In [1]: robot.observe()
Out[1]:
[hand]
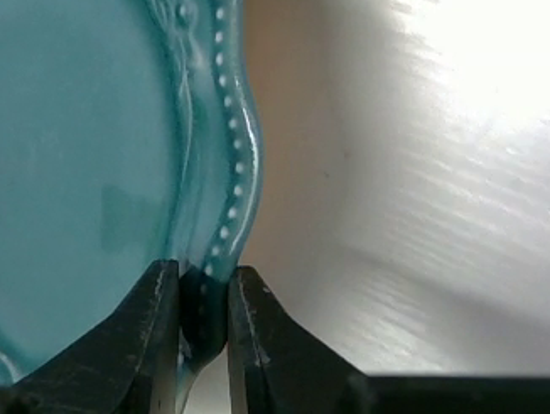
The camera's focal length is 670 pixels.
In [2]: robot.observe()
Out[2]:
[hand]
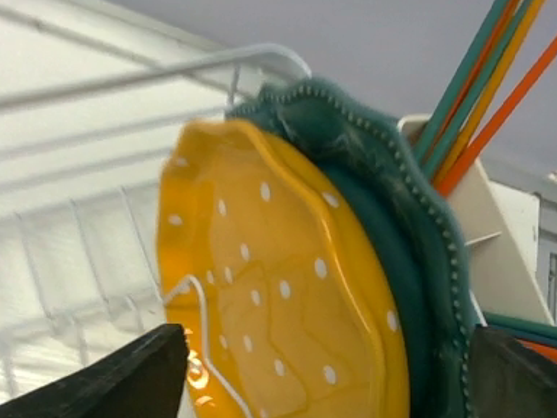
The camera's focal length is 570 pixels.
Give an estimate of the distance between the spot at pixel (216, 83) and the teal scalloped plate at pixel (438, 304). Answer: Around 0.274 metres.
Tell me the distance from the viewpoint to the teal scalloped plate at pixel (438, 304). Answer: Around 0.190 metres.
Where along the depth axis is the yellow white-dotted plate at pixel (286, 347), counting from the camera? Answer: Around 0.240 metres.
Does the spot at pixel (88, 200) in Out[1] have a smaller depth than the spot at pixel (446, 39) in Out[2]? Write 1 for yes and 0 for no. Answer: 1
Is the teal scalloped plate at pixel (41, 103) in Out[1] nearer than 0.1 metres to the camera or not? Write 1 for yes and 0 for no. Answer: 0
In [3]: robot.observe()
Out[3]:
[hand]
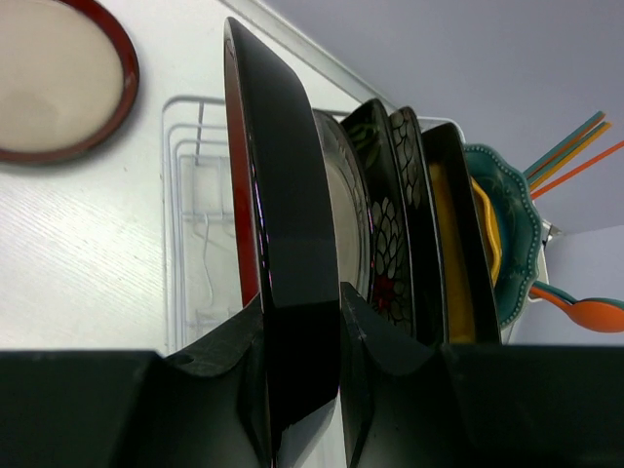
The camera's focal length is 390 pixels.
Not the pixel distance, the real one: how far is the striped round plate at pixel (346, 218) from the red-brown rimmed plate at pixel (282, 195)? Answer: Around 0.104 metres.
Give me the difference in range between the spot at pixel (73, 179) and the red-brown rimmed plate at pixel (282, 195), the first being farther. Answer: Around 0.272 metres.
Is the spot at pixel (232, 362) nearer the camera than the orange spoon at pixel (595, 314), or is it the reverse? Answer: The spot at pixel (232, 362).
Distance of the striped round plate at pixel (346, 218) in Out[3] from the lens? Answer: Around 0.205 metres.
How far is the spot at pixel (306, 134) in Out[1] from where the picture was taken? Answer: Around 0.194 metres.
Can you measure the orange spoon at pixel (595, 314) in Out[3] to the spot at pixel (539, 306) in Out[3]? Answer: Around 0.260 metres.
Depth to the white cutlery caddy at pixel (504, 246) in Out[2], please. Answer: Around 0.270 metres.
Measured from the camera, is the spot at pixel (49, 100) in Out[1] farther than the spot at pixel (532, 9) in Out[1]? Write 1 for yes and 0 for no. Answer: 1
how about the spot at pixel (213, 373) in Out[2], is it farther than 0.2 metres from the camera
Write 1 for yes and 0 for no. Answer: 1
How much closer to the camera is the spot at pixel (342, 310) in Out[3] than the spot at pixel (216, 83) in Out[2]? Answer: 0.307 metres.
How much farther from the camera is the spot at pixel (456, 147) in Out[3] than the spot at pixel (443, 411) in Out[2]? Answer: 0.089 metres.
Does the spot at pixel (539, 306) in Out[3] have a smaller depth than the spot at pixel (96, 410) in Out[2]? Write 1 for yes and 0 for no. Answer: 0
